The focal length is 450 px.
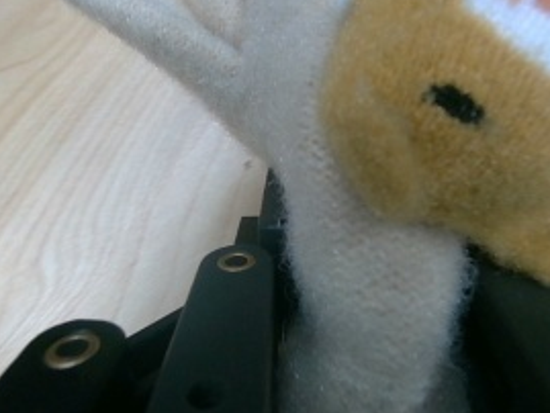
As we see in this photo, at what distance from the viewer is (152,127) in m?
0.20

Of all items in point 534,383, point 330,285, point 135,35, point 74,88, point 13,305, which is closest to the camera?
point 534,383

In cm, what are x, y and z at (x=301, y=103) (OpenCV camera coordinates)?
(0.4, -1.7, 7.1)

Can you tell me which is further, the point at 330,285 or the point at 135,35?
the point at 135,35

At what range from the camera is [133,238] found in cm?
19.0

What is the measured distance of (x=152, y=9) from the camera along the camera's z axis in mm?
97

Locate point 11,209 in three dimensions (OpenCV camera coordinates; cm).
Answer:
(-11.0, 0.1, 19.6)

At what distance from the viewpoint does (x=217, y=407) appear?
0.163 ft

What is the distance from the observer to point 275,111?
0.258 ft

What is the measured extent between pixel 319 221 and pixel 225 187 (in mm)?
124

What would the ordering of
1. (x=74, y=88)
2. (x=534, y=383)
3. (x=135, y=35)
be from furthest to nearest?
(x=74, y=88)
(x=135, y=35)
(x=534, y=383)

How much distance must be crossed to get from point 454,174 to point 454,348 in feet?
0.10

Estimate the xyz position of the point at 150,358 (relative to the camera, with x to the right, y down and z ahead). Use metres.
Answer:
(-0.019, 0.023, 0.069)

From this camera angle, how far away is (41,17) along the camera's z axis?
218mm

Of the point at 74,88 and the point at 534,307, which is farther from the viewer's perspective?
the point at 74,88

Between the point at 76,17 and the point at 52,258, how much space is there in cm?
11.4

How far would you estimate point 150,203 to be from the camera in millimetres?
193

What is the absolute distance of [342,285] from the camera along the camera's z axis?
0.237 feet

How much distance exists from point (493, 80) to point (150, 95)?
0.574ft

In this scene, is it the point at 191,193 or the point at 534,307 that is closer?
the point at 534,307

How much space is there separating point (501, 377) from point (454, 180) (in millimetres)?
30

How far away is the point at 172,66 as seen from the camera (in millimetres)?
98

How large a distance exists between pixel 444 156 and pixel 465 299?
27mm
